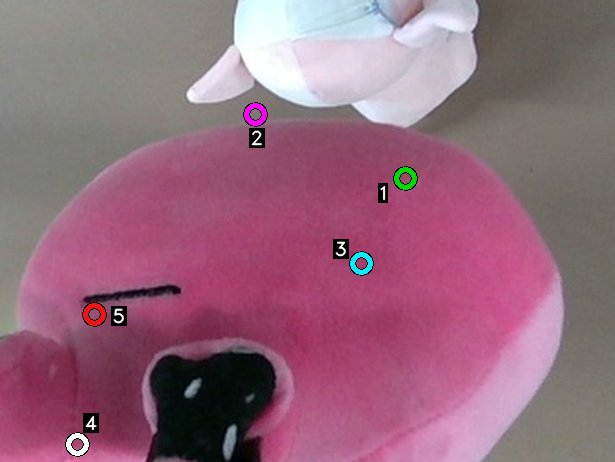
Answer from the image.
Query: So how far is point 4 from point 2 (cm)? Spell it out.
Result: forty-four centimetres
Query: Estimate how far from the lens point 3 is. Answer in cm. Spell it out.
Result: eighteen centimetres
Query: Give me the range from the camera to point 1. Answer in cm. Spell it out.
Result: twenty centimetres
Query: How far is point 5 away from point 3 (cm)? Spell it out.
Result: seven centimetres
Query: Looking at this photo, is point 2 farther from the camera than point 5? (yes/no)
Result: yes
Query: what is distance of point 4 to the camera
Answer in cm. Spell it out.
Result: eighteen centimetres
